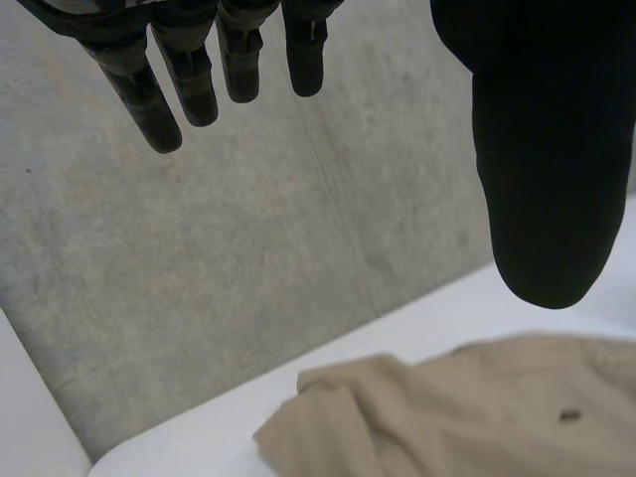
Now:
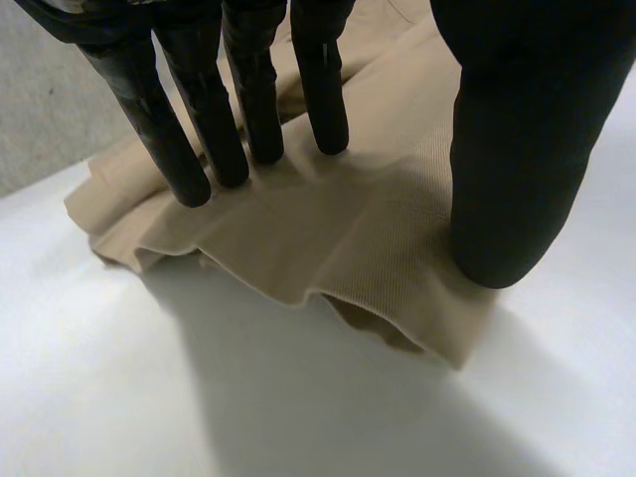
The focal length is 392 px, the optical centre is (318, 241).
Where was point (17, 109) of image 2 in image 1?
[237, 330]
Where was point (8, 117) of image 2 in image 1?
[230, 336]
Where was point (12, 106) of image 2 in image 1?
[234, 328]
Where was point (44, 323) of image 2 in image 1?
out of view
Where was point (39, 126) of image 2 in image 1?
[248, 342]
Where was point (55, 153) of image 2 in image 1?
[255, 363]
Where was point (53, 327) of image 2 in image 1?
out of view
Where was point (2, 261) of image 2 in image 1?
out of view
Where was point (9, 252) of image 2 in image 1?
out of view
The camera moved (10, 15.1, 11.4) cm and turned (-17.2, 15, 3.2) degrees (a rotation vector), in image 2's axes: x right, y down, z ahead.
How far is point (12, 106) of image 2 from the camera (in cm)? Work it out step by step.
Same point in image 1: (234, 328)
Lens distortion: small
Without the rotation = (234, 328) rotated by (17.2, -15, -3.2) degrees = (123, 219)
Disparity in y = 219 − 106 = 113 px
Pixels from centre = 219 − 241 = -22 px
Depth = (focal length × move down − pixels from centre × move ahead) ÷ disparity = (392 × 15.1 − (-22) × 11.4) ÷ 113 = (5919.2 − (-250.8)) ÷ 113 = 6170 ÷ 113 = 54.6 cm
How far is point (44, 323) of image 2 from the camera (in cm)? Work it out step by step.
Same point in image 1: out of view, so can't triangulate
Depth by eye ≈ 28.5 cm
